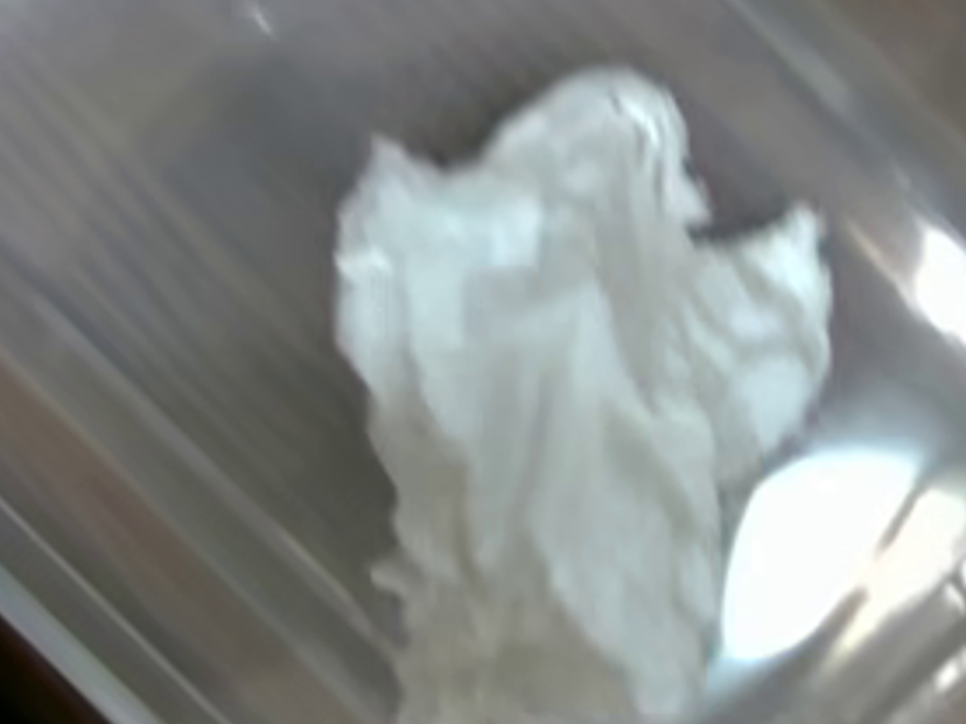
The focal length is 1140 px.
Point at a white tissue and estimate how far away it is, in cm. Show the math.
Pixel: (582, 348)
Edge pixels: (552, 92), (643, 722)
Span in pixels = √((643 − 552)² + (722 − 92)²) = 637 px
Actual span ≈ 12.3 cm
Depth = focal length × actual span ÷ span in pixels = 1140 × 12.3 ÷ 637 = 22.0 cm
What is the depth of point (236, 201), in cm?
26.8
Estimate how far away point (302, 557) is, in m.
0.272
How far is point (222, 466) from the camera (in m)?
0.271
